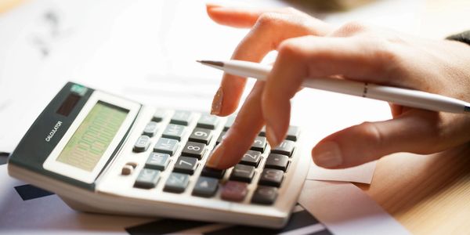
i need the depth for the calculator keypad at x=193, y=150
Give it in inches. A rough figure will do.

I'd say 16 inches.

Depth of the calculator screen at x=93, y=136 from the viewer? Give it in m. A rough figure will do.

The calculator screen at x=93, y=136 sits about 0.42 metres away.

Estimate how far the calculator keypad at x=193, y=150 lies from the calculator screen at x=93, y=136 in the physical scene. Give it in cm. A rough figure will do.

It's about 5 centimetres.

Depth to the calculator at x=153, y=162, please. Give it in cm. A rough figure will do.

Maybe 40 centimetres.

